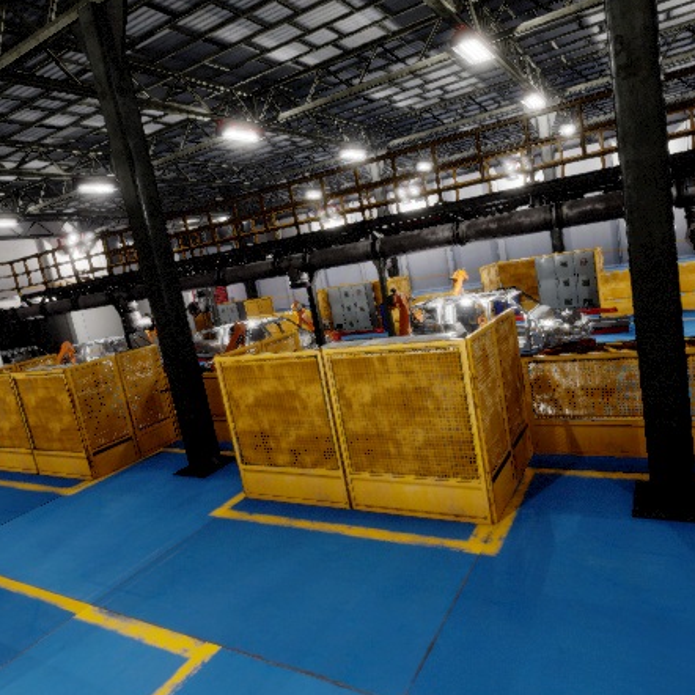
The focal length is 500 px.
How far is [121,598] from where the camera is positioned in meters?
6.08

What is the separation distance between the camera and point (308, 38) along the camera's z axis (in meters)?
13.1

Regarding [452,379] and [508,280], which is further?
[508,280]

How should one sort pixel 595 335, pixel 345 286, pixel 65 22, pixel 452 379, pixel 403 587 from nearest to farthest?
pixel 403 587 → pixel 452 379 → pixel 65 22 → pixel 595 335 → pixel 345 286

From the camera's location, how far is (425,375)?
5885 mm

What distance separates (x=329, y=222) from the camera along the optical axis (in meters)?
42.9

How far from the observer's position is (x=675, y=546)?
4784mm

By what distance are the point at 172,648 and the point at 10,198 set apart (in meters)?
28.0

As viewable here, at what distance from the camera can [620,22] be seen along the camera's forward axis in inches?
178

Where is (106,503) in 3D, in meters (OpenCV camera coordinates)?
(-4.03, 2.63, 9.00)

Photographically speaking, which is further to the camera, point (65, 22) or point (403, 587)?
point (65, 22)

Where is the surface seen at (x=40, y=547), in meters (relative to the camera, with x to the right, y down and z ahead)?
(-4.42, 2.90, 7.85)

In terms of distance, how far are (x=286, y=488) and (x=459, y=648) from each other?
12.6ft

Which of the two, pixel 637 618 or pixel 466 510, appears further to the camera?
pixel 466 510

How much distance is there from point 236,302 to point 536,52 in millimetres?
17957

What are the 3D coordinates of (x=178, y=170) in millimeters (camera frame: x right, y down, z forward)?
(-8224, -8809, 25506)

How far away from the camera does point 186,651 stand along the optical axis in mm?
4956

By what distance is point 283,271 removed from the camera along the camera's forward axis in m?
13.1

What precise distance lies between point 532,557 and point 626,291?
13.6 meters

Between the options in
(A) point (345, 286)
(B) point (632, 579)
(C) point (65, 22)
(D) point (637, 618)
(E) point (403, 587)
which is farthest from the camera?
(A) point (345, 286)

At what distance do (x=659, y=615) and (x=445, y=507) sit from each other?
255cm

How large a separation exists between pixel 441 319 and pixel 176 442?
22.7 ft

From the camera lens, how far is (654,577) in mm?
4450
